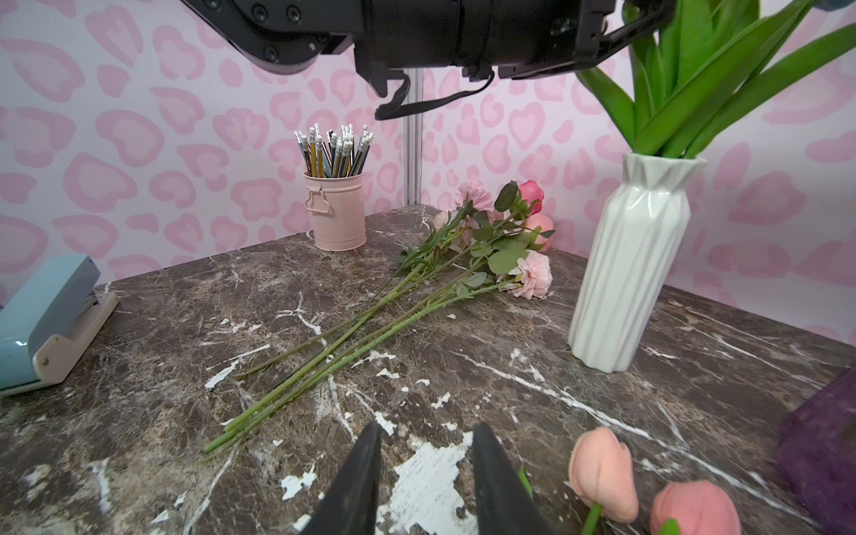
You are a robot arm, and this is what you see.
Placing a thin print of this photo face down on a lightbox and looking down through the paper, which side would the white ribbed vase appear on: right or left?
Left
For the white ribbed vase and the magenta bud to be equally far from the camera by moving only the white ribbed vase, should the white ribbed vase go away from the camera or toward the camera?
Away from the camera
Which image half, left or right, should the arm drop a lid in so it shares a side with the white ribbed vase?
Right
